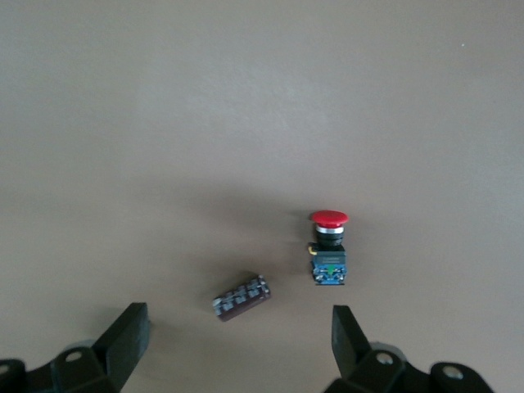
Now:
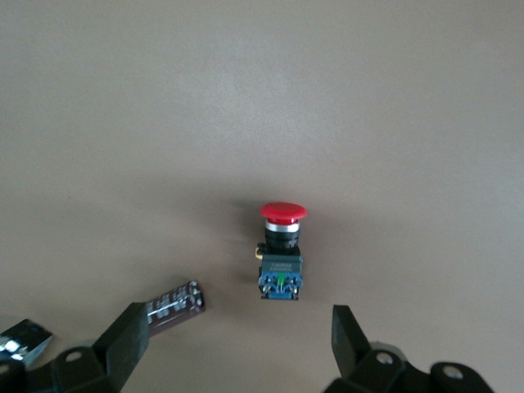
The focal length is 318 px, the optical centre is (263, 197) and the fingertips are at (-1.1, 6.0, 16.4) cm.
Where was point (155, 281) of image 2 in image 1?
[229, 276]
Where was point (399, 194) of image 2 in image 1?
[418, 200]
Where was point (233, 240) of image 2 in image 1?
[290, 241]
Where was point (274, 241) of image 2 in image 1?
[324, 241]
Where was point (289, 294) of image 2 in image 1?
[337, 281]
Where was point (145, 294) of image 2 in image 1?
[222, 286]
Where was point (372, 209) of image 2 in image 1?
[398, 213]
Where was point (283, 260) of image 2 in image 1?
[332, 255]
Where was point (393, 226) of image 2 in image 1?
[414, 226]
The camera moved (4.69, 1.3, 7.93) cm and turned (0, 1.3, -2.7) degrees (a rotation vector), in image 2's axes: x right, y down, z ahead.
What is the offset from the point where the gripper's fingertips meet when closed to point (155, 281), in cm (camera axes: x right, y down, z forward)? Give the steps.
In image 1: (229, 276)
Lens distortion: small
Without the rotation = (229, 276) rotated by (0, -1.3, 2.7) degrees = (218, 274)
Shift in x = 218 − 155 = 63 px
Pixels from centre = 218 − 263 = -45 px
Depth = (focal length × move right − pixels from centre × move ahead) / shift = (318 × 4.69 − (-45) × 7.93) / 63 = (1491.42 − (-356.85)) / 63 = 1848.27 / 63 = 29.3 cm
Right of the camera = (x − centre x) × depth / focal length = (155 − 263) × 29.3 / 318 = -10.0 cm
Down from the camera = (y − centre y) × depth / focal length = (281 − 197) × 29.3 / 318 = 7.7 cm
Offset = (right, down, depth) − fingertips = (-10.0, 7.7, 29.3) − (-1.1, 6.0, 16.4) = (-8.9, 1.7, 12.9) cm
Between the fingers? no
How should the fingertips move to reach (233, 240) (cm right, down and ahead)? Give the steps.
In image 1: (290, 241)
Lens distortion: small
Without the rotation = (290, 241) rotated by (0, -1.3, 2.7) degrees = (281, 242)
Shift in x = 281 − 233 = 48 px
Pixels from centre = 281 − 263 = 18 px
Depth = (focal length × move right − pixels from centre × move ahead) / shift = (318 × 4.69 − 18 × 7.93) / 48 = (1491.42 − 142.74) / 48 = 1348.68 / 48 = 28.1 cm
Right of the camera = (x − centre x) × depth / focal length = (233 − 263) × 28.1 / 318 = -2.7 cm
Down from the camera = (y − centre y) × depth / focal length = (240 − 197) × 28.1 / 318 = 3.8 cm
Offset = (right, down, depth) − fingertips = (-2.7, 3.8, 28.1) − (-1.1, 6.0, 16.4) = (-1.6, -2.2, 11.7) cm
Between the fingers? no
